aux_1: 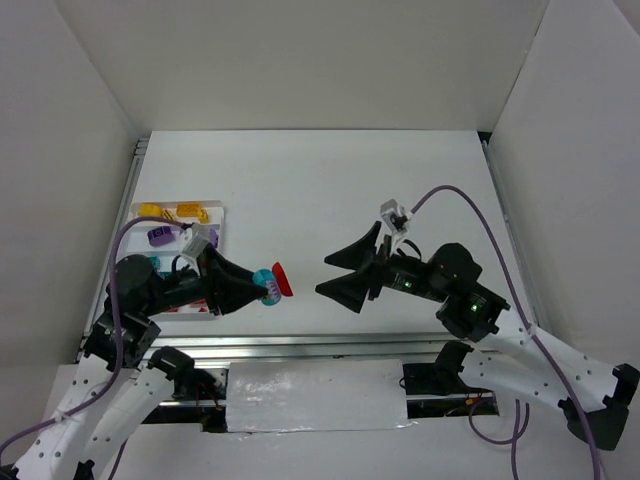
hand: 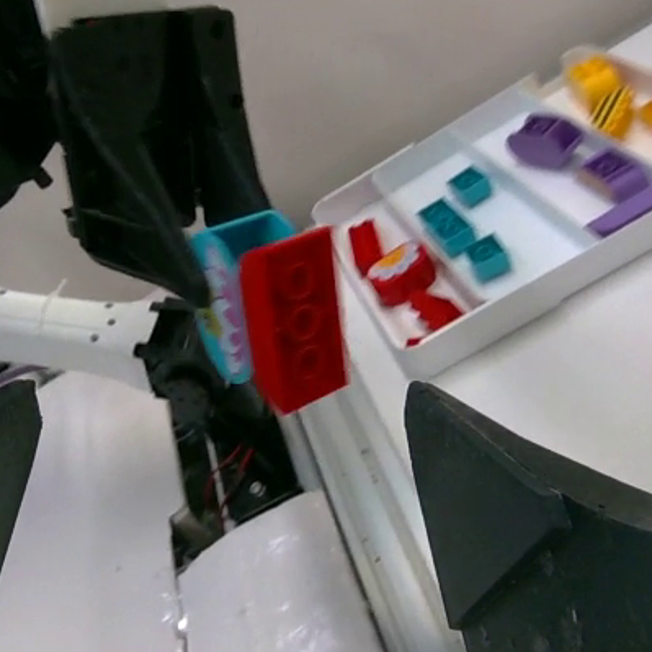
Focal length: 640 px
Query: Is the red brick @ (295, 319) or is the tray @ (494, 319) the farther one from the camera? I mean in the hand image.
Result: The tray is more distant.
